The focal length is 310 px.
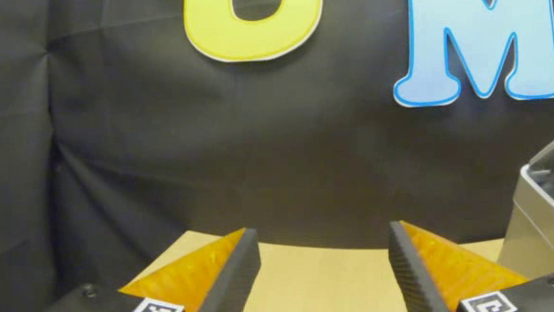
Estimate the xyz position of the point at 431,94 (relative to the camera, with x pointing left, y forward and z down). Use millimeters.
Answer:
(-277, 490, -118)

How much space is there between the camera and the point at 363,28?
1.619ft

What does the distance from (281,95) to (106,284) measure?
1.052m

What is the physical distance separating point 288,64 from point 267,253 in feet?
1.596

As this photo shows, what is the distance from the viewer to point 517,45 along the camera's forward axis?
414 millimetres

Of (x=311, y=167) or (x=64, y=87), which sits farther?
(x=64, y=87)

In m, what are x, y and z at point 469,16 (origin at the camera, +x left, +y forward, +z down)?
(-0.349, 0.423, -0.277)

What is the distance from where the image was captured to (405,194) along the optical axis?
585mm

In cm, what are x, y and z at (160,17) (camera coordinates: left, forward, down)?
(27.5, 59.2, -33.5)

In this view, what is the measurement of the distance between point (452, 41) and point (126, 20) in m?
0.727

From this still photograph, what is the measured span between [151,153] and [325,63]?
0.466m

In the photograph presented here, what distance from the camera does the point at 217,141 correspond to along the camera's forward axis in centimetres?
64.1

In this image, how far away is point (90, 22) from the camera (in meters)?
0.642

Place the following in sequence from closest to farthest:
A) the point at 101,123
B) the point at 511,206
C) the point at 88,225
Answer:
the point at 511,206 → the point at 101,123 → the point at 88,225

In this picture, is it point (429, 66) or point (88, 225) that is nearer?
point (429, 66)

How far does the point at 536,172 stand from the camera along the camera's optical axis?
31.7cm

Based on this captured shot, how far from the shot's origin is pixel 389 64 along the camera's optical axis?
50.2 centimetres

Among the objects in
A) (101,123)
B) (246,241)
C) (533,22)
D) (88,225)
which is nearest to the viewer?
(246,241)

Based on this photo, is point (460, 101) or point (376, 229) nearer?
point (460, 101)

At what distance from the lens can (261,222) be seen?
69.8 centimetres

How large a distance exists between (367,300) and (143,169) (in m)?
0.602

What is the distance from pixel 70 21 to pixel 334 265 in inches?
39.06

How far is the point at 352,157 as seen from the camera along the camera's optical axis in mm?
581
